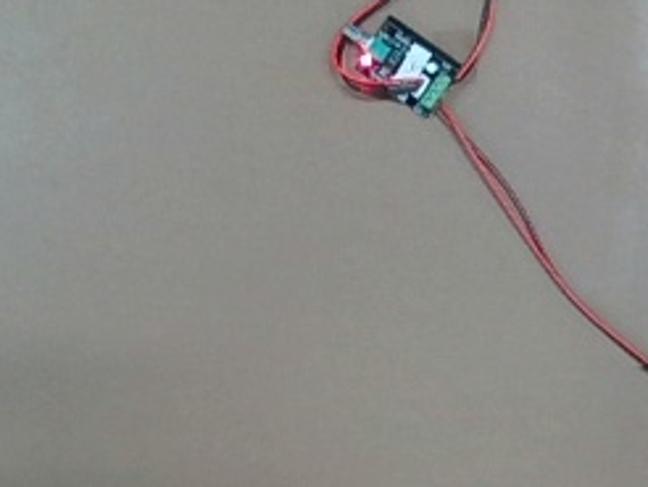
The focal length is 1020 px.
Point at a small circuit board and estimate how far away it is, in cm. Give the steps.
Position in the image: (396, 56)
Edge pixels: (371, 37), (443, 91)
Span in the image = sqrt((443 - 371)**2 + (91 - 37)**2) = 90 px
True span ~ 4.8 cm
Depth = focal length * true span / span in the image = 1020 * 4.8 / 90 = 54.4 cm
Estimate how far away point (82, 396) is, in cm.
59.5
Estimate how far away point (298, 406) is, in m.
0.599
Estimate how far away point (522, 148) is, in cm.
57.9
